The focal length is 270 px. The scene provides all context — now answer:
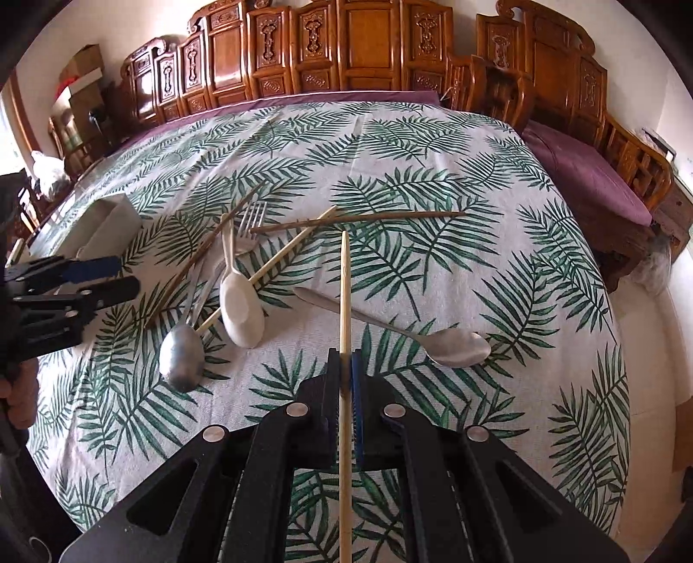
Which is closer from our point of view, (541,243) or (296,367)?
(296,367)

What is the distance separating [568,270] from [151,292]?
41.2 cm

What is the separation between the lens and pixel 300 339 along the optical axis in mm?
178

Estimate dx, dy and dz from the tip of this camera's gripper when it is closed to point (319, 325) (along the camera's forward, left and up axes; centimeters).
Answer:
(5.4, 1.8, 1.3)

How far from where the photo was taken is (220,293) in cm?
18.8

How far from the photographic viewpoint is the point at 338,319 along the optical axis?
0.606 ft

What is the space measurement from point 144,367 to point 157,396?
0.105 ft

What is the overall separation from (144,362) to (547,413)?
31.1cm

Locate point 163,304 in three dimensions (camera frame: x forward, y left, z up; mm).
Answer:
(203, 166, -11)

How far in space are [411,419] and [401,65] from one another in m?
1.224

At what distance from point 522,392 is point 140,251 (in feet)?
1.311

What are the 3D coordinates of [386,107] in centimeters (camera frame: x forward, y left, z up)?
(43.7, -8.3, 37.1)

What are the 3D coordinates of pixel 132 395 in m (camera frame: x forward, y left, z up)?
(0.155, 0.174, -0.084)

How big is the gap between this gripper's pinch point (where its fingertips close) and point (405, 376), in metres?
0.050

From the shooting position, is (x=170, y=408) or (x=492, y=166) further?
(x=492, y=166)

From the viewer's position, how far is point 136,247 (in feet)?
0.836

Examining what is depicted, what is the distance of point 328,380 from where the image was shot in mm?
98

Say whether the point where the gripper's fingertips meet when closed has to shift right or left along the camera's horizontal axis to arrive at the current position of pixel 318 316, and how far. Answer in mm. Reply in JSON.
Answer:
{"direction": "left", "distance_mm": 20}

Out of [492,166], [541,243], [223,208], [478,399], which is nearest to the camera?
[478,399]

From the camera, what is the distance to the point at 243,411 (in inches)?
5.94

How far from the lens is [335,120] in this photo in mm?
402

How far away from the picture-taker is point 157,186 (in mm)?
338

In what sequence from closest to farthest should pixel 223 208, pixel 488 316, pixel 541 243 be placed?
pixel 488 316 → pixel 541 243 → pixel 223 208

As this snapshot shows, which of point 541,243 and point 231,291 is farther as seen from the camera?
point 541,243

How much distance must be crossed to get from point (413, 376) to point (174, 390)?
170mm

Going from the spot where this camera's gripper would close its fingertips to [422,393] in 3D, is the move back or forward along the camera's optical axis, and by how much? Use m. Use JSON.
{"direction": "forward", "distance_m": 0.023}

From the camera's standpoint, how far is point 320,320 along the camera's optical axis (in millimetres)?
186
